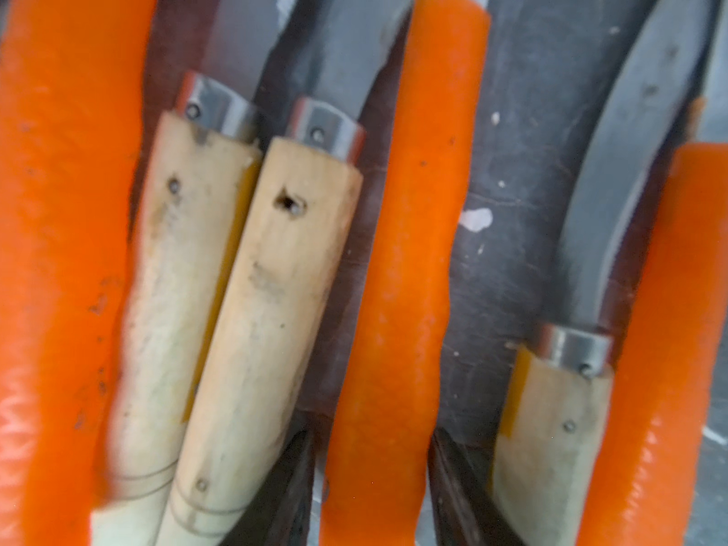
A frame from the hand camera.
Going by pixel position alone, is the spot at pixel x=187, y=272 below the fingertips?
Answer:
no
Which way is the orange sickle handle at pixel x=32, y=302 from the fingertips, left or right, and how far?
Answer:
left by 0.057 m
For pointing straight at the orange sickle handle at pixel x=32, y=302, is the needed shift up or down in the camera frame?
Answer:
up
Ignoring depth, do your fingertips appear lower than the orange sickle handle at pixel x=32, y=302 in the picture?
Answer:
yes
